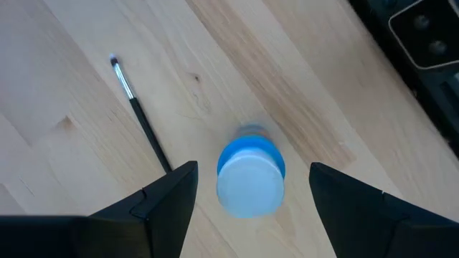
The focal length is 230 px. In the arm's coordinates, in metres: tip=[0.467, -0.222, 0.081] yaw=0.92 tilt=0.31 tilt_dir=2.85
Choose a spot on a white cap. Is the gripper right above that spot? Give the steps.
White cap: pixel (251, 179)
Spot straight below the gripper: (253, 171)
Offset right in the picture ≈ -0.001 m
Offset up in the picture ≈ 0.002 m
Picture right, in the arm's axes = (cos(yaw), sin(yaw)) = (cos(0.92), sin(0.92)) = (0.606, 0.796)
Picture up, in the arm's axes = (-sin(yaw), cos(yaw)) = (-0.796, 0.606)
Move = offset right × picture right + offset up × picture up = -0.001 × (0.606, 0.796) + 0.002 × (-0.796, 0.606) = (-0.002, 0.000) m
Goal = tip + move = (0.467, -0.222) + (-0.002, 0.000) = (0.465, -0.222) m
Length of the move = √((-0.002)² + 0.000²) = 0.002 m
Lined up (within 0.02 m)? 0.002 < 0.02, so yes
